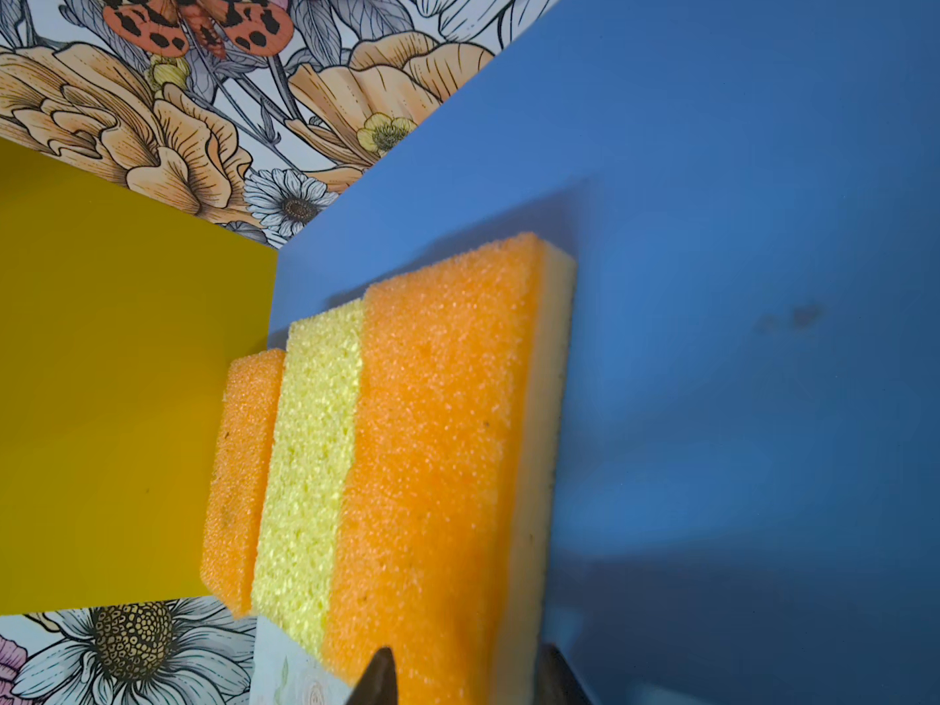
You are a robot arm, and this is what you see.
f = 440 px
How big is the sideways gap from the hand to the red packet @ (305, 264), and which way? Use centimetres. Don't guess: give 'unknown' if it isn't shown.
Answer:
unknown
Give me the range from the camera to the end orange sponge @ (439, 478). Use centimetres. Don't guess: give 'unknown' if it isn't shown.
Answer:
11.2 cm
